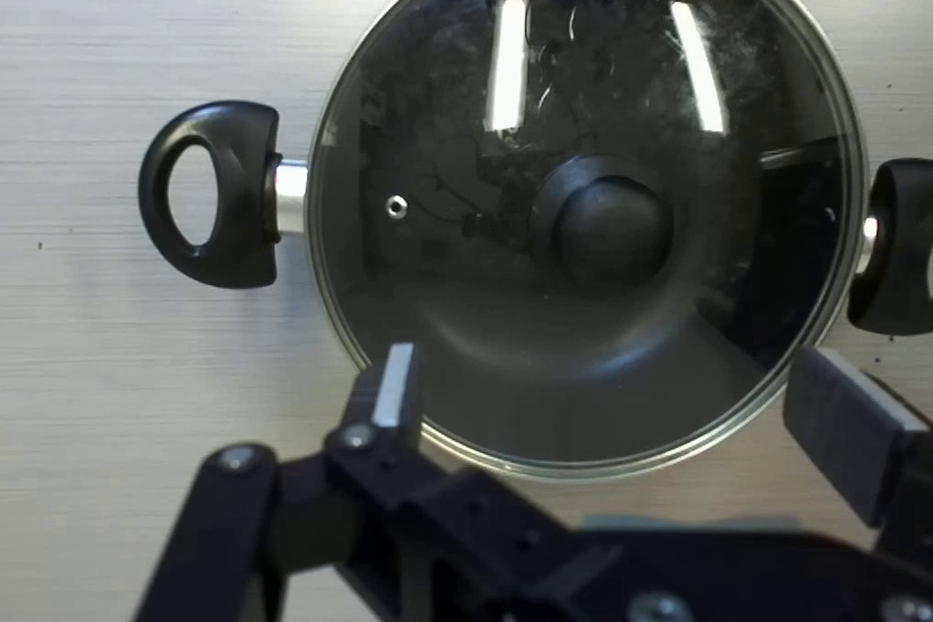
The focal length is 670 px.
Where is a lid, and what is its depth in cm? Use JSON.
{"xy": [587, 191], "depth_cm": 24.5}
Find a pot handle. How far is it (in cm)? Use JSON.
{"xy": [924, 186], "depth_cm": 29.6}
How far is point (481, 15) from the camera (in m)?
0.289
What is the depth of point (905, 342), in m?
0.439
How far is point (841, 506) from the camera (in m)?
0.463
